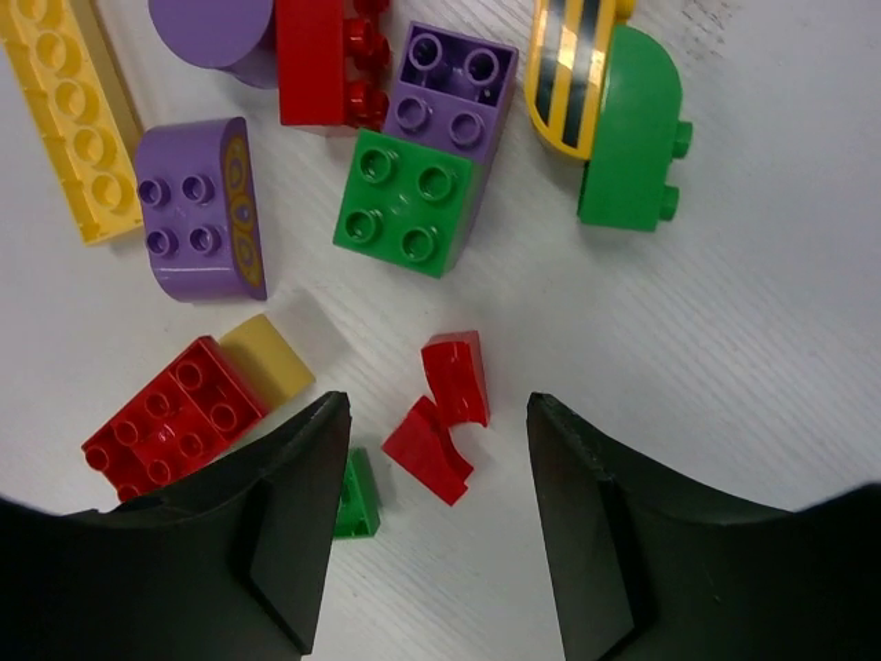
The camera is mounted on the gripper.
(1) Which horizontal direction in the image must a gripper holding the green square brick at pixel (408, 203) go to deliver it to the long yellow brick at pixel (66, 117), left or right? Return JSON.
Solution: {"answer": "left"}
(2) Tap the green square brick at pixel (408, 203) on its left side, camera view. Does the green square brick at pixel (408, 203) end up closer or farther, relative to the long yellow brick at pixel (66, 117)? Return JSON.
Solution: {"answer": "farther"}
